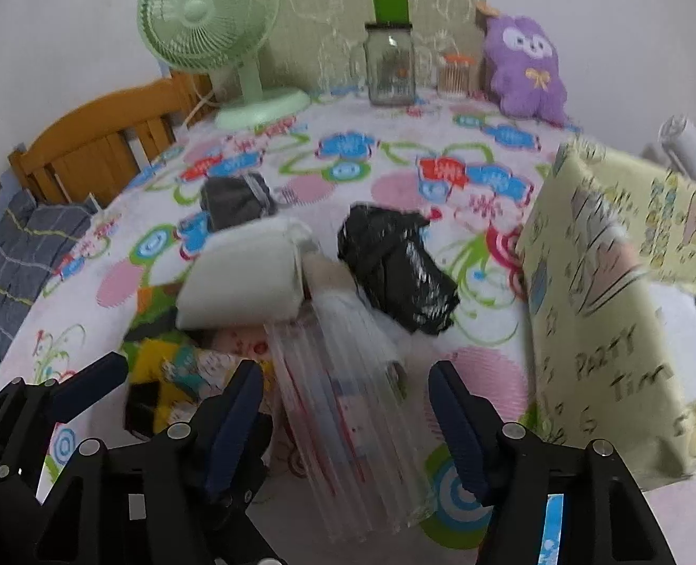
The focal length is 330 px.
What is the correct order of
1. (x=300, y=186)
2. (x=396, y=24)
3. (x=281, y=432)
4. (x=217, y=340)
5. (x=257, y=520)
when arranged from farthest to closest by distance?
1. (x=396, y=24)
2. (x=300, y=186)
3. (x=217, y=340)
4. (x=281, y=432)
5. (x=257, y=520)

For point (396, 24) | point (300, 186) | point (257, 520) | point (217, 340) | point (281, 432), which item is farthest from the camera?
point (396, 24)

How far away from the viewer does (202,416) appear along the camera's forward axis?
0.258 ft

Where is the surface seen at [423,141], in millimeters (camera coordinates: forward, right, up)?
(351, 89, 166)

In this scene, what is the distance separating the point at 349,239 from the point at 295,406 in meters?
0.11

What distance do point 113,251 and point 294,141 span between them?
10.07 inches

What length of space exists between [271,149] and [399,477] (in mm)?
380

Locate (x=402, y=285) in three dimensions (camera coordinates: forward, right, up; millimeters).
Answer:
(180, 30, -1)

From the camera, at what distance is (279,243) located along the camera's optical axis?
0.20 metres

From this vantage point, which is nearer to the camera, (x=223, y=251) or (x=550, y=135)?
(x=223, y=251)

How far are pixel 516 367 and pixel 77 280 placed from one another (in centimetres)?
38.8

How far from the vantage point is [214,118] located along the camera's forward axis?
0.53m

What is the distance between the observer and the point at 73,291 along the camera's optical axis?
0.785 feet

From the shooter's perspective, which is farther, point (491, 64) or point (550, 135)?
point (491, 64)

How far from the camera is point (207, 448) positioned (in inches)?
2.67

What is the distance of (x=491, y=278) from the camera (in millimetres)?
204

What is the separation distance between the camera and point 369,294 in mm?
193

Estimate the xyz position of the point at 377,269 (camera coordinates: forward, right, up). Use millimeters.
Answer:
(187, 17, 7)

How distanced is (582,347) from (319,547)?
0.14 meters

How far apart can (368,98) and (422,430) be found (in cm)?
52.5

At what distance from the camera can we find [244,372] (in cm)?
10.2

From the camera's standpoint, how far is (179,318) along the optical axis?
166 mm

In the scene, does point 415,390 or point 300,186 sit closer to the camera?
point 415,390
